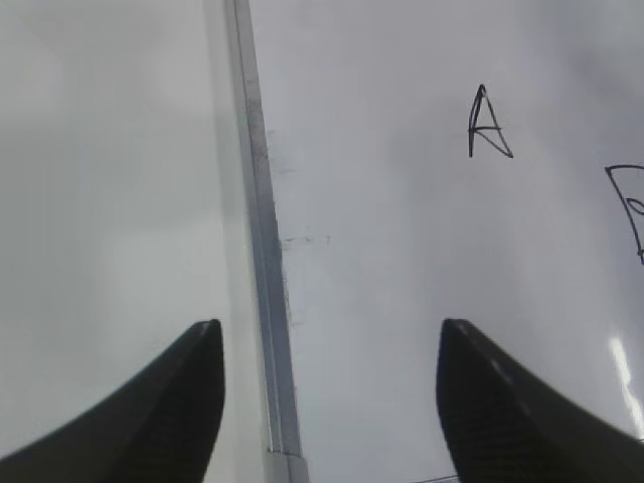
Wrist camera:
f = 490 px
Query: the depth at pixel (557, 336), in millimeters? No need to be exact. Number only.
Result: 337
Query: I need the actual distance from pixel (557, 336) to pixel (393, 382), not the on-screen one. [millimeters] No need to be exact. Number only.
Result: 122
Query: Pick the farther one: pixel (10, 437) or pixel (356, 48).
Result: pixel (356, 48)
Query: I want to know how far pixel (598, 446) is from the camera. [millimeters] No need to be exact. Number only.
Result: 69
